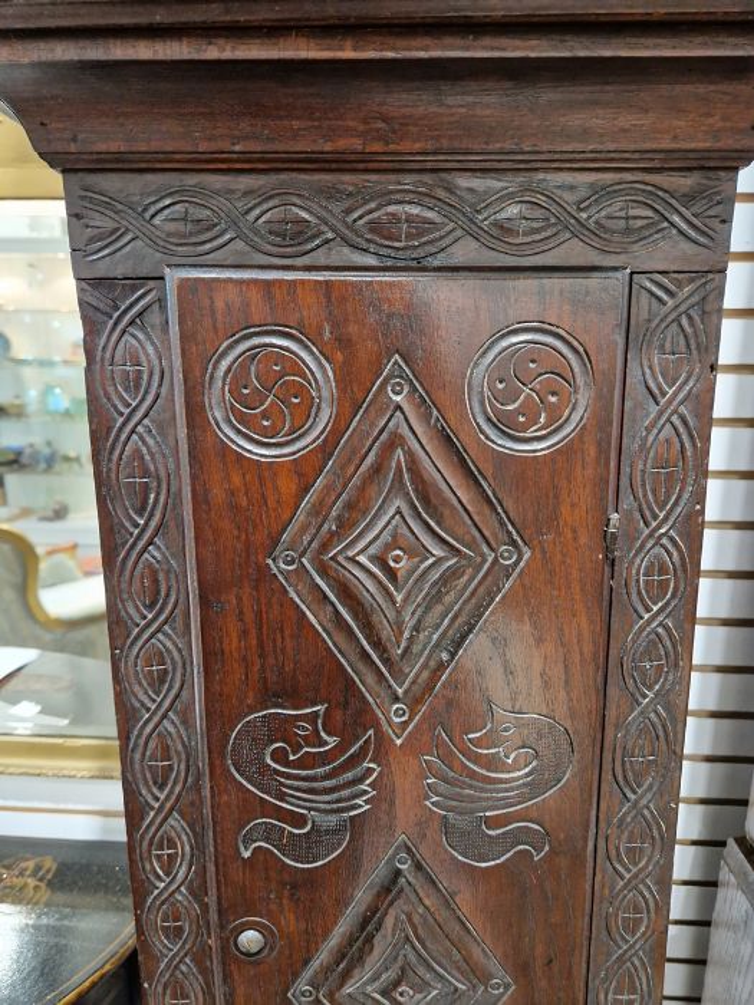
From this vantage point, how far off is the concentric diamond carving at pixel [399, 549]? roughly 68 cm
i need the depth for the spot at [645, 572] roughly 68 cm
Tell me the distance between the camera and the carved dragon figure at pixel [497, 783]. roughly 71 cm
Using depth, how far is the carved dragon figure at pixel [497, 783] from the carved rosette at pixel [269, 392]? roughly 32 cm
